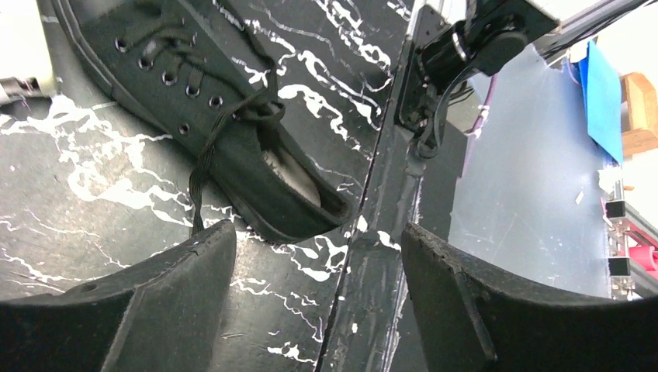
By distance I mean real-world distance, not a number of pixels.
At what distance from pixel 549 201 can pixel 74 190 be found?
0.591 meters

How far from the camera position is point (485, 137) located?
1.507 feet

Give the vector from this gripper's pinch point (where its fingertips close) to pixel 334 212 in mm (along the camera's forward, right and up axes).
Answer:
(89, 10, 1)

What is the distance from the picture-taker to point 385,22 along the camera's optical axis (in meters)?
0.406

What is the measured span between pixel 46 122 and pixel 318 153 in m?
0.202

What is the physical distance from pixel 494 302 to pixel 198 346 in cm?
9.0

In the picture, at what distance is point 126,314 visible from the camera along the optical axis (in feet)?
0.225

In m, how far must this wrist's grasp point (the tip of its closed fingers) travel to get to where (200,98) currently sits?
0.129

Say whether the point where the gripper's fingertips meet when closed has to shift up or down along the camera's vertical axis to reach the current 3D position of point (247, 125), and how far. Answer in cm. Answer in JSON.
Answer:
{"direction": "up", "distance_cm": 5.9}

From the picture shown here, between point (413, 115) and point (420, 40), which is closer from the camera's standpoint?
point (413, 115)

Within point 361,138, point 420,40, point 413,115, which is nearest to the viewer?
point 361,138

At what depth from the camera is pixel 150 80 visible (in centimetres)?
21.3

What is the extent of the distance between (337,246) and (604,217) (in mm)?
573

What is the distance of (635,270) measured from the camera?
1.842 ft

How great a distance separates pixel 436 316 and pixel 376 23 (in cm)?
37.7

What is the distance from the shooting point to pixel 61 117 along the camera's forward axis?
0.220 meters

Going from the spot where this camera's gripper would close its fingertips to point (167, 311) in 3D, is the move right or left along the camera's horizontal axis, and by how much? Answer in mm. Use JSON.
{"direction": "left", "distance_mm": 38}

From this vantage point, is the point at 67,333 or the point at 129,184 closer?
the point at 67,333

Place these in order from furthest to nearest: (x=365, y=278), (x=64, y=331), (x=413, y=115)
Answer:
(x=413, y=115) → (x=365, y=278) → (x=64, y=331)

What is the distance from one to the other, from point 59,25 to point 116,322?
0.259m

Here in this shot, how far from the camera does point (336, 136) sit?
33.1 cm

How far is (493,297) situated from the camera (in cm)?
7.3

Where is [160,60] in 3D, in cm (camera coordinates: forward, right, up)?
(21.4, -10.5, 8.3)

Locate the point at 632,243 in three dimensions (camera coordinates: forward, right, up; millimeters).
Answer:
(612, 572, -101)

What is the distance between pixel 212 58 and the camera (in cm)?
24.2

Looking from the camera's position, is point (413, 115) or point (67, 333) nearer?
point (67, 333)

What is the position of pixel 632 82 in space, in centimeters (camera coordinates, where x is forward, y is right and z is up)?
(197.1, 183.8, 63.6)
